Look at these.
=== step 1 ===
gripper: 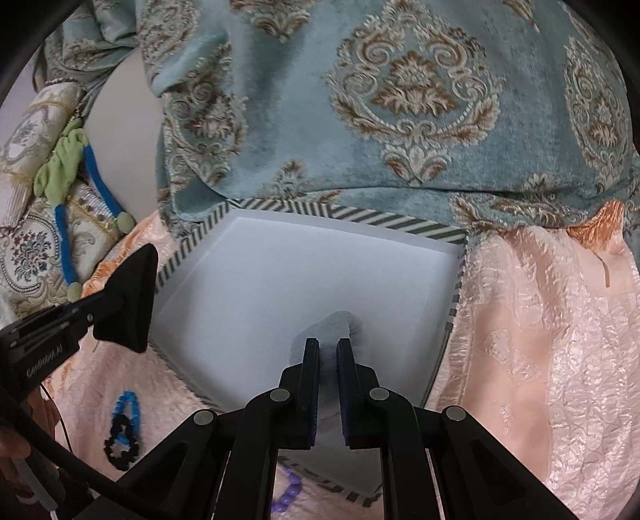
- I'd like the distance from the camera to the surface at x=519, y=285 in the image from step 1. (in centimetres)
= 18.2
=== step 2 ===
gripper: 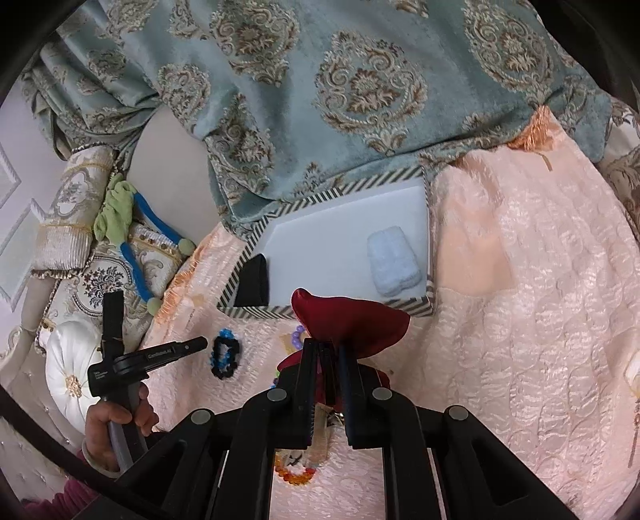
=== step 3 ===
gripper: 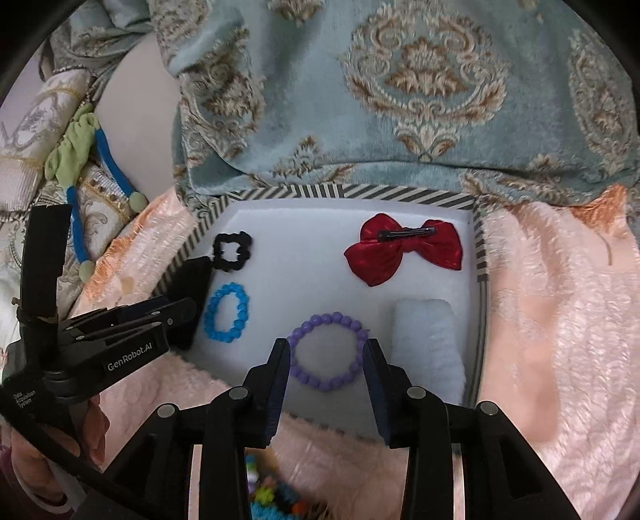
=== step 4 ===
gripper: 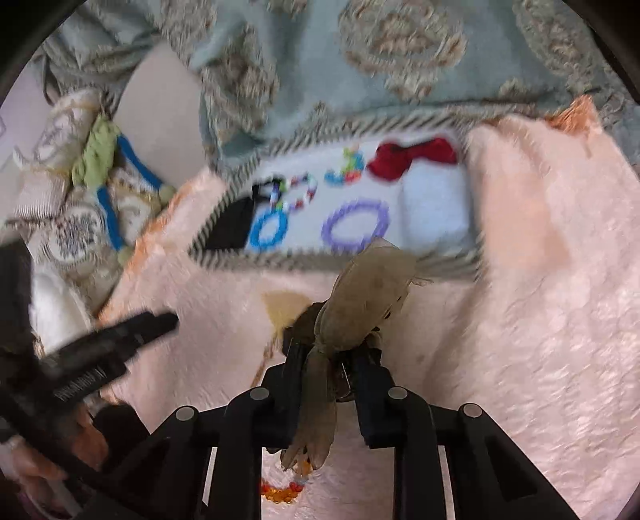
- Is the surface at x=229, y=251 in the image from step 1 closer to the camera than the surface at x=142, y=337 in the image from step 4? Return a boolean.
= false
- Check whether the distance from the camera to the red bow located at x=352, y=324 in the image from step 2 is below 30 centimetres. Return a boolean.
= true
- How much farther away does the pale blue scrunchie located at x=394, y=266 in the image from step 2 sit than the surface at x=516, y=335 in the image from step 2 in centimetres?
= 8.1
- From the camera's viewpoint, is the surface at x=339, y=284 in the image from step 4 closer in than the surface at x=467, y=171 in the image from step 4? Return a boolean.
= true
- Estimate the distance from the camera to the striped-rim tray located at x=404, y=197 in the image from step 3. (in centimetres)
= 23.9
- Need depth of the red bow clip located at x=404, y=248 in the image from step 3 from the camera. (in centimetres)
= 21.7
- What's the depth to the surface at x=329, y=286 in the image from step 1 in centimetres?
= 23.8
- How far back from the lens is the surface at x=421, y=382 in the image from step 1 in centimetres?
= 16.0
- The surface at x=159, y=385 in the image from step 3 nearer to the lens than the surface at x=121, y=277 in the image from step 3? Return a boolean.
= true
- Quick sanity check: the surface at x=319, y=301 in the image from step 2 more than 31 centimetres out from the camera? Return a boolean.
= false
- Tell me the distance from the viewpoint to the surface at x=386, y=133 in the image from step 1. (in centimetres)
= 24.4
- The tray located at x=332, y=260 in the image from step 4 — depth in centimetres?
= 19.4
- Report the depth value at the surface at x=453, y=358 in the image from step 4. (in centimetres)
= 13.5
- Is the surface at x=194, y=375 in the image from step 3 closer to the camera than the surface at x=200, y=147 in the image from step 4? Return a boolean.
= true
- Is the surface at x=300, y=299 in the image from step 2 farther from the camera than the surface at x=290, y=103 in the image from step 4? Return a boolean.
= false
